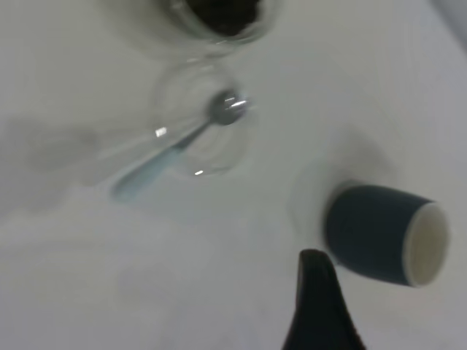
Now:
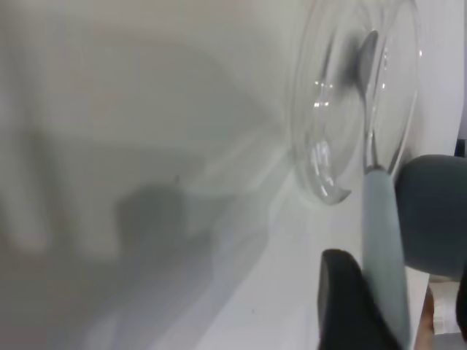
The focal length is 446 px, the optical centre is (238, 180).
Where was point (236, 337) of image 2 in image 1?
[124, 234]
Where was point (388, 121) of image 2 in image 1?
[306, 154]
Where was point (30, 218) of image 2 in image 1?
[7, 136]
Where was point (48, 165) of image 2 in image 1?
[15, 121]
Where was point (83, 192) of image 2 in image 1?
[28, 133]
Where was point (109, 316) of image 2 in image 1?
[39, 184]
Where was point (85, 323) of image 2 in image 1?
[27, 182]
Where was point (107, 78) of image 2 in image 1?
[41, 97]
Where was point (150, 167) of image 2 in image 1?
[61, 131]
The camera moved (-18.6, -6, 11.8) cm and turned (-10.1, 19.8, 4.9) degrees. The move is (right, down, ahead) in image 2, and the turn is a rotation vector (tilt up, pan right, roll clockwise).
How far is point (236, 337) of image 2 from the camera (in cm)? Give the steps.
In image 1: (124, 234)
Lens distortion: small
Without the rotation = (124, 234) rotated by (10.1, -19.8, -4.9) degrees = (-60, 175)
Disparity in x = -60 - 236 = -296 px
Pixels from centre = -60 - 238 = -298 px
Depth = (focal length · move right - pixels from centre · move ahead) / disparity = (446 · (-18.6) - (-298) · 11.8) / (-296) = (-8295.6 - (-3516.4)) / (-296) = -4779.2 / (-296) = 16.1 cm
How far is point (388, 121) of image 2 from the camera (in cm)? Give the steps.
In image 1: (306, 154)
Lens distortion: small
Without the rotation = (306, 154) rotated by (10.1, -19.8, -4.9) degrees = (144, 73)
Disparity in x = 144 - 388 = -244 px
Pixels from centre = 144 - 238 = -94 px
Depth = (focal length · move right - pixels from centre · move ahead) / disparity = (446 · (-18.6) - (-94) · 11.8) / (-244) = (-8295.6 - (-1109.2)) / (-244) = -7186.4 / (-244) = 29.5 cm
